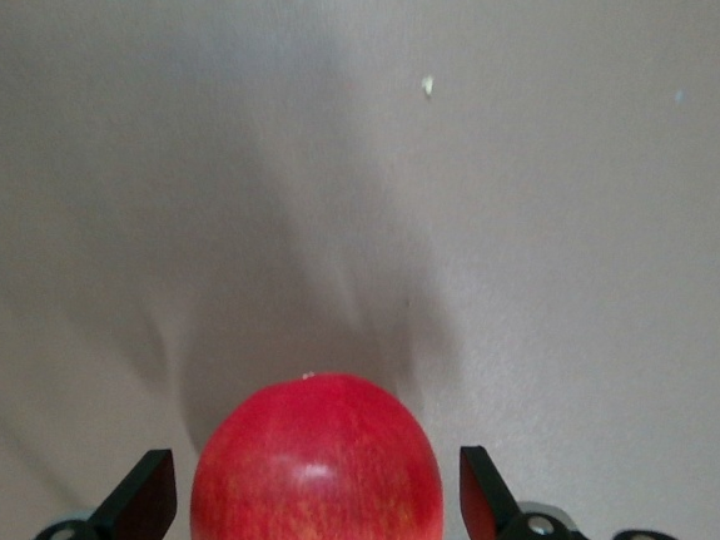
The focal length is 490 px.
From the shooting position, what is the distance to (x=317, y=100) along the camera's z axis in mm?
170

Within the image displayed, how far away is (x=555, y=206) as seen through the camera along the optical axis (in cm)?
17.5

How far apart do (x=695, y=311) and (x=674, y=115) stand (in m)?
0.07

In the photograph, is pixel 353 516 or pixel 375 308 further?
pixel 375 308

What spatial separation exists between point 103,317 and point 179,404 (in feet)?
0.14

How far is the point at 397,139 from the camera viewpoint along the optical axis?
6.77 inches

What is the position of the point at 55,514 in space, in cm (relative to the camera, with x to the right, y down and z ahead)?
(-11.7, 9.4, 18.1)

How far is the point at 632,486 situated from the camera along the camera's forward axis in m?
0.18

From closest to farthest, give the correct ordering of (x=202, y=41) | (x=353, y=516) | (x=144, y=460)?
(x=353, y=516), (x=144, y=460), (x=202, y=41)

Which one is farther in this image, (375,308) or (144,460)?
(375,308)

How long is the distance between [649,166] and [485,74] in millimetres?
67

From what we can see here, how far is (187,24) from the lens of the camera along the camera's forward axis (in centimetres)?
16.7

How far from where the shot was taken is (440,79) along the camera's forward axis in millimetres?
171

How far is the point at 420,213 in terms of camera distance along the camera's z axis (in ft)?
0.57

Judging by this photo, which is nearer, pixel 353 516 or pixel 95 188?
pixel 353 516

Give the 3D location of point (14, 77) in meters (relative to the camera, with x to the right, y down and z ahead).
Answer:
(-0.121, -0.068, 0.167)

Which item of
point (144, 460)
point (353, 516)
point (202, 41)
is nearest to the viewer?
point (353, 516)

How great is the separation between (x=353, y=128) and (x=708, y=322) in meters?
0.15

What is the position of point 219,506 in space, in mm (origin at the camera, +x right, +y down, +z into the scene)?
(-36, 60, 120)

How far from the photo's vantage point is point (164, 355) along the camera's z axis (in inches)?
6.93

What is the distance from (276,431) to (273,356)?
54 millimetres

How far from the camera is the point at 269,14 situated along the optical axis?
0.550ft
